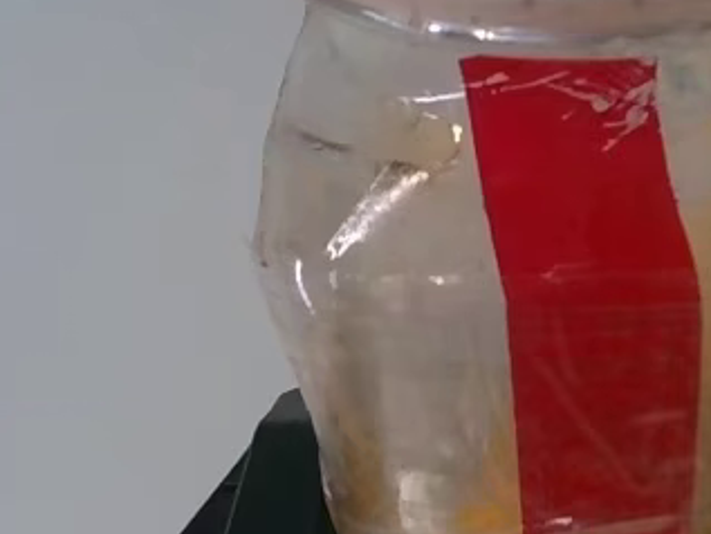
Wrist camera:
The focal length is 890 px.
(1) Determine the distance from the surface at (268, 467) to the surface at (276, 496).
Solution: 0.4 centimeters.
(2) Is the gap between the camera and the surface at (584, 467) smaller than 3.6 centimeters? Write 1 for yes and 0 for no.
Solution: 0
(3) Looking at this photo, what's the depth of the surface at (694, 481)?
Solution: 5.6 centimeters.
